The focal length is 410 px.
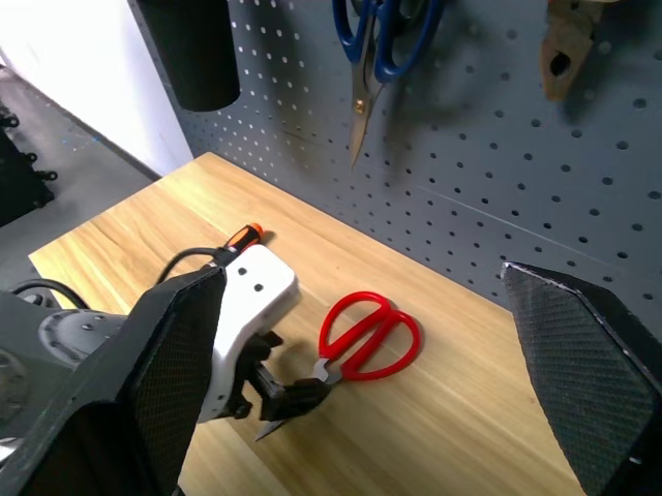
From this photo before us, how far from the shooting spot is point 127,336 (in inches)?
2.64

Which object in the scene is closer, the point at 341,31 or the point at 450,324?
the point at 341,31

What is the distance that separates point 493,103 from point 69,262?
52.9cm

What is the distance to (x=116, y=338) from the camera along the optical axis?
67mm

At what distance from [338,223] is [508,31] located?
30.5 centimetres

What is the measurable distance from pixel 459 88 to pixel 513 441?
0.867ft

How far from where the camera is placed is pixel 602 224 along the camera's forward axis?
27.8cm

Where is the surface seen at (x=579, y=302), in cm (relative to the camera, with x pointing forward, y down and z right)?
(7.4, 1.0, 4.7)

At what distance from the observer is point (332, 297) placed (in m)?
0.43

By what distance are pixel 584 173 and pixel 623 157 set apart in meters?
0.03

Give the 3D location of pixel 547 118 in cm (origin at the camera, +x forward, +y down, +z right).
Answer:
(25.7, -8.2, 14.2)

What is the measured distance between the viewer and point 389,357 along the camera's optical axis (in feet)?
1.22

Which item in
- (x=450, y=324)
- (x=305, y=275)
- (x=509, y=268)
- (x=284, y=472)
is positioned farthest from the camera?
(x=305, y=275)

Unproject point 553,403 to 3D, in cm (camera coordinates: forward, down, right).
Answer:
(8.1, 3.2, 4.6)

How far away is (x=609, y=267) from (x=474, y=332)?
12.4 cm

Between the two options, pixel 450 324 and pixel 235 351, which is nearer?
pixel 235 351

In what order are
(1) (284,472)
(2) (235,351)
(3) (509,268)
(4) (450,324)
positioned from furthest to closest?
(4) (450,324) → (1) (284,472) → (2) (235,351) → (3) (509,268)

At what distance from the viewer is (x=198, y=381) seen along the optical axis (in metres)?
0.08

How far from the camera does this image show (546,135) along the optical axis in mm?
266

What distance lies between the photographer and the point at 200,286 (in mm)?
85

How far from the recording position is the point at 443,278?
1.402ft

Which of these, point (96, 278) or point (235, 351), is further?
point (96, 278)

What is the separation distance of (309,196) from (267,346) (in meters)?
0.27
